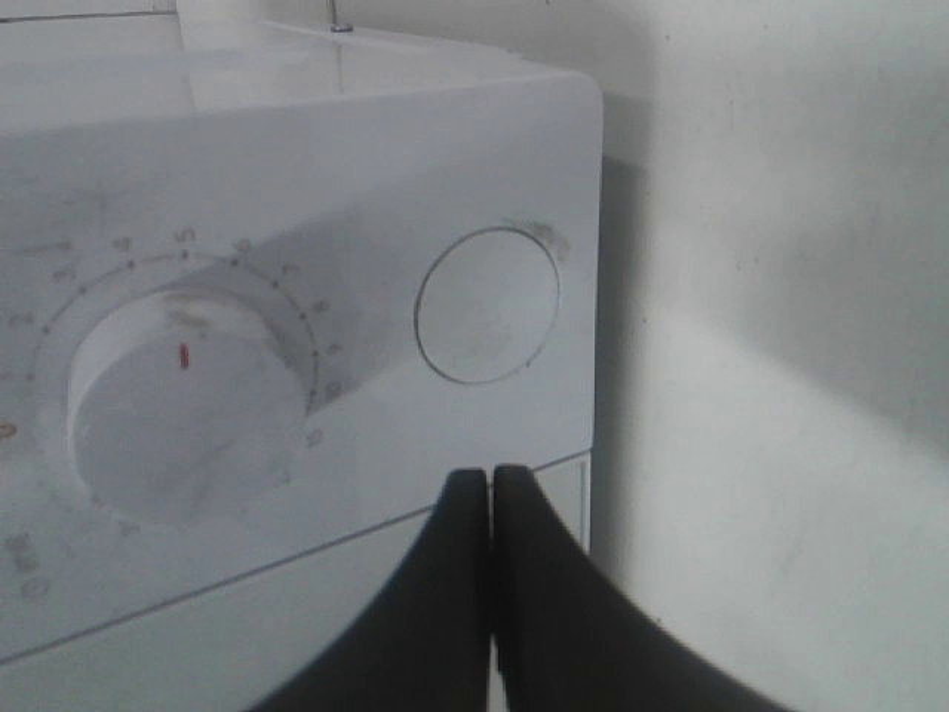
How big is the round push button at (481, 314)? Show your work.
Actual span ≈ 3.5 cm
Edge pixels: (436, 372), (539, 242)
Apparent span = sqrt((539 - 436)^2 + (372 - 242)^2) = 166 px
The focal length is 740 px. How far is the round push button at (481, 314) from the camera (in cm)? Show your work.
Depth = focal length * actual span / apparent span = 740 * 3.5 / 166 = 15.6 cm
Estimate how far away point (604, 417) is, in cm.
19.6
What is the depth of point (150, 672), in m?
0.155
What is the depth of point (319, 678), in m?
0.062
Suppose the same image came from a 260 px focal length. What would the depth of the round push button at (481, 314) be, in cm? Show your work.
Depth = focal length * actual span / apparent span = 260 * 3.5 / 166 = 5.5 cm
